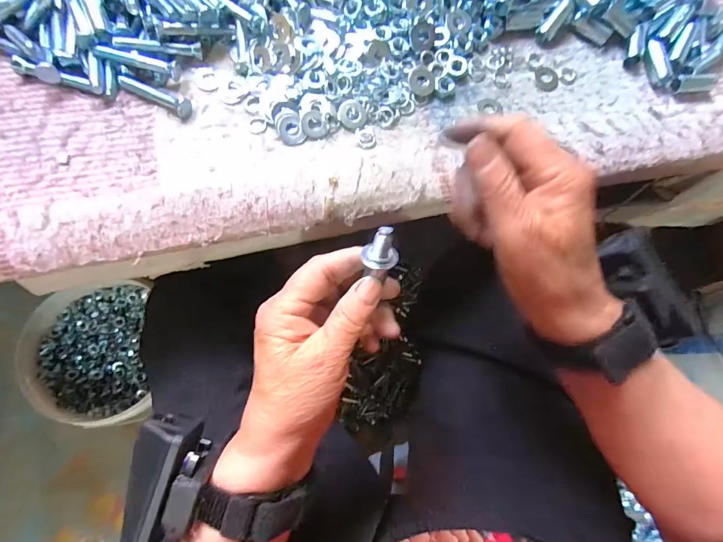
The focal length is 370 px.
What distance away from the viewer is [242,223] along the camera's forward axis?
0.259 meters

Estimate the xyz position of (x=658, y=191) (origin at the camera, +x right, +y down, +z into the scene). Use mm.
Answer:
(394, -105, 499)

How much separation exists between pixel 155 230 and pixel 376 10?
24.7cm

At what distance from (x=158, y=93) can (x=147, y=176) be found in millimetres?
64

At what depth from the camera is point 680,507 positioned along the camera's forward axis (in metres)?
0.223

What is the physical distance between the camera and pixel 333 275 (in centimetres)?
21.7

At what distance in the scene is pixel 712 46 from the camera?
1.085ft

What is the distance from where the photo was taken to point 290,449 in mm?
199

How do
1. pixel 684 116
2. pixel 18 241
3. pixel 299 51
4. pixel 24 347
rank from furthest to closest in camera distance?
pixel 24 347 > pixel 684 116 > pixel 299 51 > pixel 18 241

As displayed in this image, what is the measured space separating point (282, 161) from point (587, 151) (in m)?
0.244

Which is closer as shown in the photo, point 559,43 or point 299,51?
point 299,51

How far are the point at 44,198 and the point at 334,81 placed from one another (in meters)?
0.217

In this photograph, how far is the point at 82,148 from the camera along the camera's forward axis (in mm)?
257

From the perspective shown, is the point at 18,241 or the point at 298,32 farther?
the point at 298,32

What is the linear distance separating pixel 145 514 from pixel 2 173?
9.38 inches

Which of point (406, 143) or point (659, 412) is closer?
point (659, 412)

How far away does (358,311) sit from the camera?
207 mm

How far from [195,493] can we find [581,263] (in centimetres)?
23.3

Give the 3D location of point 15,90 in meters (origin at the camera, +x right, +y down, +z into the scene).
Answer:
(-0.247, -0.128, 0.263)

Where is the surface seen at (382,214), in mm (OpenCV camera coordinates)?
(15, -42, 278)

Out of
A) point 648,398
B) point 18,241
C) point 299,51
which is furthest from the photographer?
point 299,51

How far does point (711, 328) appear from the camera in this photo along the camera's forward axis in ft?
1.959

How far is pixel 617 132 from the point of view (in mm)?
308
